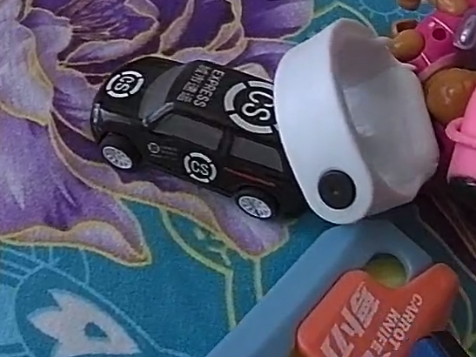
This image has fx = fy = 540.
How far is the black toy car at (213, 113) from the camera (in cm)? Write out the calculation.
True size ≈ 3.4 cm
Edges: (190, 181), (230, 68)
Size in the image = √((230 − 190)² + (181 − 68)²) = 120 px
Distance = focal length × true size / size in the image = 540 × 3.4 / 120 = 15.3 cm
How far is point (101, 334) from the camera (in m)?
0.134
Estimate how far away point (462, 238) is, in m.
0.150
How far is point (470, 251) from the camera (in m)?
0.147
